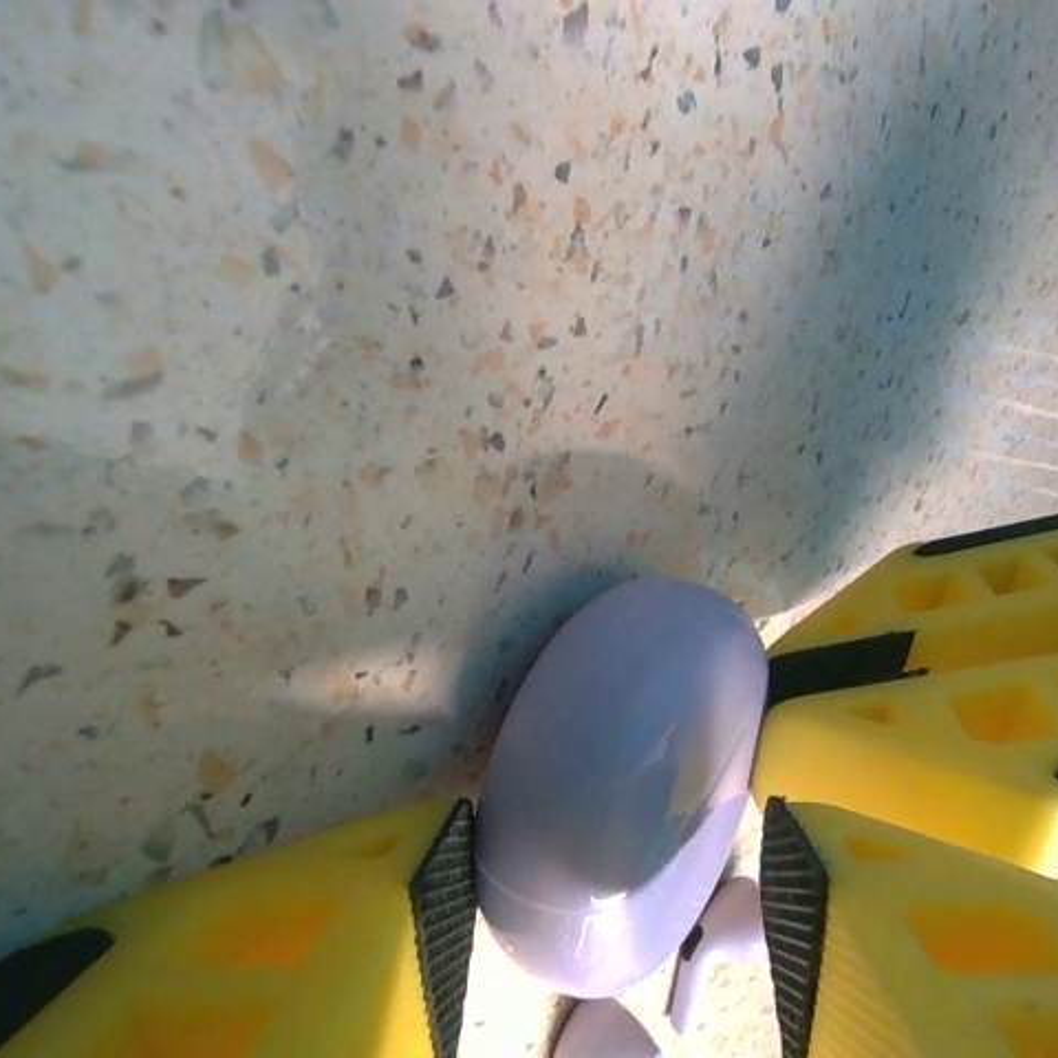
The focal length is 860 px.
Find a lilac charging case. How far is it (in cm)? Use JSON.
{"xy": [616, 792], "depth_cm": 8.5}
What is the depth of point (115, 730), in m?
0.06
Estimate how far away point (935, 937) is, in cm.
6.3
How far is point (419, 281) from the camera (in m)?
0.07
